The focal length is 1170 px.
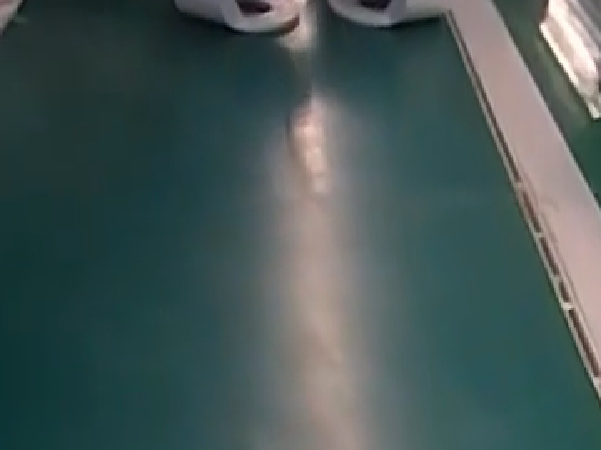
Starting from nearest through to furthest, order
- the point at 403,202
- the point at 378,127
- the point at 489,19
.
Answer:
the point at 403,202 → the point at 378,127 → the point at 489,19

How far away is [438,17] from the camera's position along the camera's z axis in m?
0.871

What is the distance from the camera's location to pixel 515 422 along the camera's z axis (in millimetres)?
493

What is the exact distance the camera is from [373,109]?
2.592 ft

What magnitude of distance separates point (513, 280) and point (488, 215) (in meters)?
0.073

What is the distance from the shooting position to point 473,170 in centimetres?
68.1

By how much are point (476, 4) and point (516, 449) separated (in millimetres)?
460

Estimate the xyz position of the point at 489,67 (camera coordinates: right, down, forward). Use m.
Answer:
(0.144, -0.120, 0.891)

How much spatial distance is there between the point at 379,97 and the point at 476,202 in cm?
19.3

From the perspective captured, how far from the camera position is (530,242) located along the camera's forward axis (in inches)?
23.70

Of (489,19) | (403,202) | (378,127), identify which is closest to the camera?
(403,202)

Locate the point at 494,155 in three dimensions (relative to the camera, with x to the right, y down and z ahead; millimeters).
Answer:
(114, -40, 685)

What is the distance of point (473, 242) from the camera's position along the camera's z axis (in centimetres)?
59.4

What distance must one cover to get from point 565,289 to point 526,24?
2.073 ft

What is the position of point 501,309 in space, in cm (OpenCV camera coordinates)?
(9.2, 3.9, 53.6)

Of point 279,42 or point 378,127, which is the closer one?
point 378,127

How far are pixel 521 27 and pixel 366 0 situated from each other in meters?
0.277

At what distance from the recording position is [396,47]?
87.7cm

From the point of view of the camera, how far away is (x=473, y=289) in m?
0.556

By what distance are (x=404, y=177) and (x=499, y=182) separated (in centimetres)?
5.4

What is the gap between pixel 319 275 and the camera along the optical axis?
621mm

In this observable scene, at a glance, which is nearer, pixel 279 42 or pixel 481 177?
pixel 481 177
